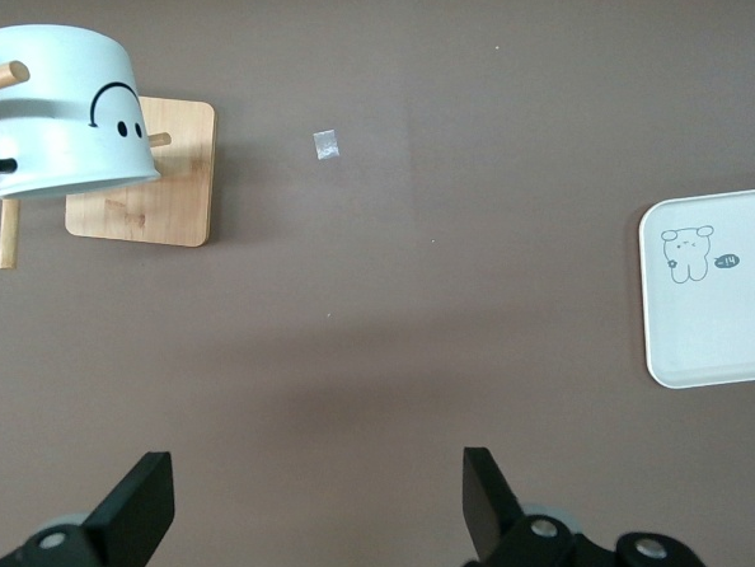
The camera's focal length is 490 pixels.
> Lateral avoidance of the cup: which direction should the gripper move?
right
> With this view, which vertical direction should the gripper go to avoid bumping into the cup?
down
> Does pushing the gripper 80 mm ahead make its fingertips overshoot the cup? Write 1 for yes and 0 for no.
0
